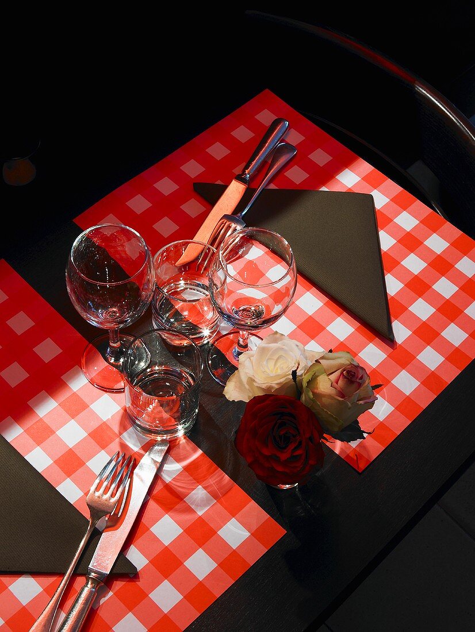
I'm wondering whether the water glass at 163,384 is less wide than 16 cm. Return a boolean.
True
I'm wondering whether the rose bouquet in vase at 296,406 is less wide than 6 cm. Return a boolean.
False
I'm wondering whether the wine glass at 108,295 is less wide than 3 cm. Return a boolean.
False
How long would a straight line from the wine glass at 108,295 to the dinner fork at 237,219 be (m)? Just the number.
0.180
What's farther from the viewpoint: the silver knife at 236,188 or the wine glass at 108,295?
silver knife
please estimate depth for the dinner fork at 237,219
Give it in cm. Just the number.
100.2
